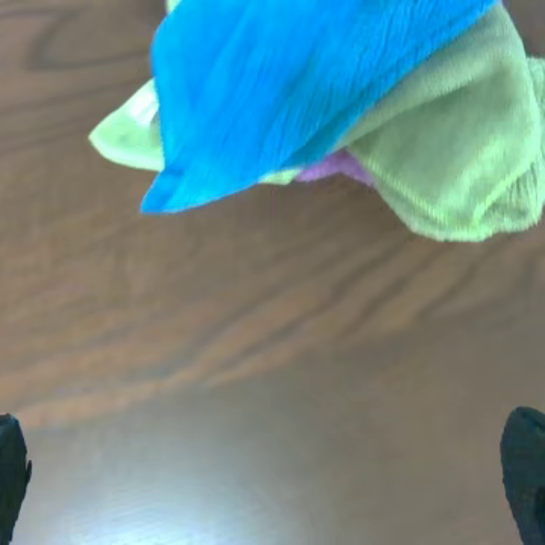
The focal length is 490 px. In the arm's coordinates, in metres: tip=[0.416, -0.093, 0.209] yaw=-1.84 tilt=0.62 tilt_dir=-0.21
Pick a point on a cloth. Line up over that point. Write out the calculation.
Cloth: at (276, 68)
Where the gripper would land: (267, 393)
Gap right in the image ~ 0.005 m
Gap up in the image ~ 0.163 m
Image right, in the arm's axes = (cos(yaw), sin(yaw)) = (cos(-1.84), sin(-1.84)) = (-0.266, -0.964)
Image up, in the arm's axes = (-sin(yaw), cos(yaw)) = (0.964, -0.266)
Move = gap right * image right + gap up * image up = 0.005 * (-0.266, -0.964) + 0.163 * (0.964, -0.266) = (0.156, -0.048) m
Target = tip + move = (0.416, -0.093) + (0.156, -0.048) = (0.572, -0.141) m
Distance to move = sqrt(0.156**2 + (-0.048)**2) = 0.163 m
Already lined up (within 0.02 m)? 0.163 >= 0.02, so no
